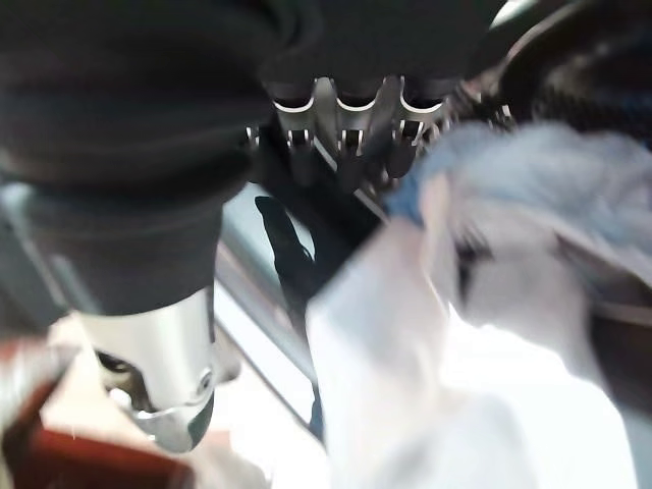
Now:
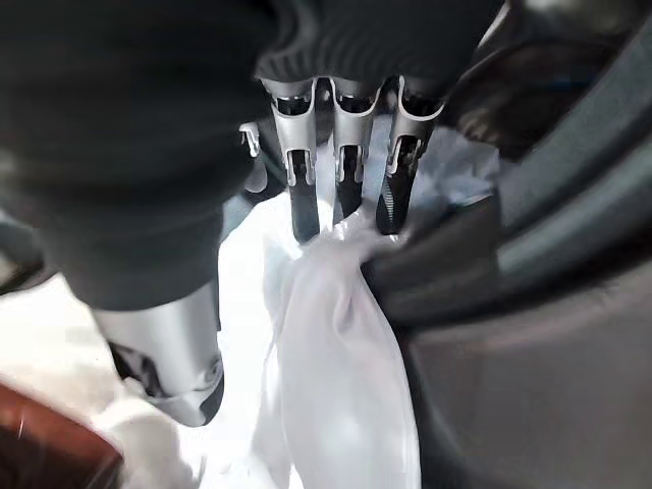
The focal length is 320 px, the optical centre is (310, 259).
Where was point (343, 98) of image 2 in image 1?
on the gripper
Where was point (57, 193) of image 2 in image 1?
on the gripper
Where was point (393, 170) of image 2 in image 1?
moved
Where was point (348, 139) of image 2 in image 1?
moved
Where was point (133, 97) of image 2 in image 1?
on the gripper
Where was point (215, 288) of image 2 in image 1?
on the gripper
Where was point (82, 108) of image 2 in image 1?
on the gripper
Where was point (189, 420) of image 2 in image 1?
on the gripper
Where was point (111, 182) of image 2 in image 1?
on the gripper
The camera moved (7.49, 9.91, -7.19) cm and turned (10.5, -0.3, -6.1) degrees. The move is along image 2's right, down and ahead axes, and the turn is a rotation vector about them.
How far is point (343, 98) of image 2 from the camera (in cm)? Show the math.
In image 1: it moves with the camera, so can't triangulate
Depth by eye ≈ 11.4 cm
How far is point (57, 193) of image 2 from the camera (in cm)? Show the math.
In image 1: it moves with the camera, so can't triangulate
Depth by eye ≈ 5.3 cm
